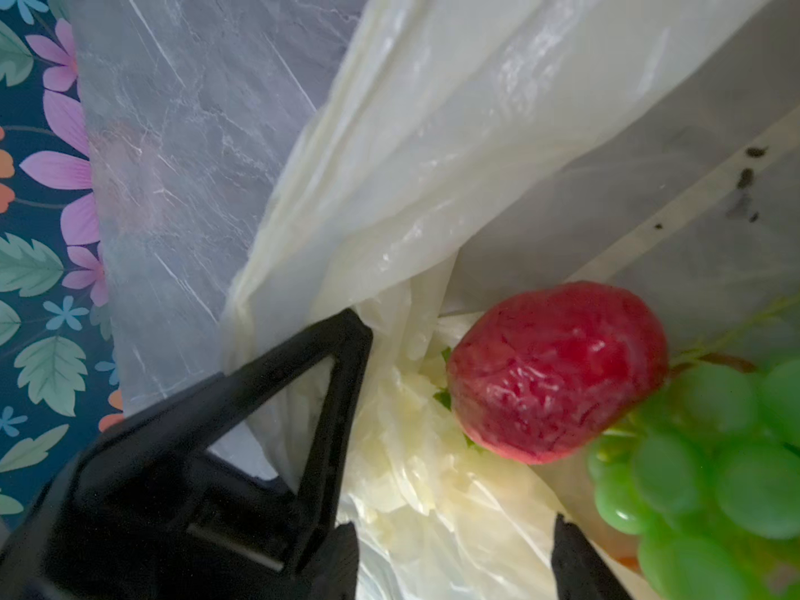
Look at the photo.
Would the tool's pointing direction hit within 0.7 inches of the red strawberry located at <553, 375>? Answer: Nope
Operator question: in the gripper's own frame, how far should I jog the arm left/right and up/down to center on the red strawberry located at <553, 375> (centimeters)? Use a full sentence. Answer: The alignment correction needed for the red strawberry located at <553, 375> in the gripper's frame is 2.9 centimeters to the right and 3.1 centimeters up.
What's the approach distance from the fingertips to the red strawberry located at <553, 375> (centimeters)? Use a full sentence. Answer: Only counting the approach direction, the red strawberry located at <553, 375> is forward of the fingertip plane by 2.3 centimeters.
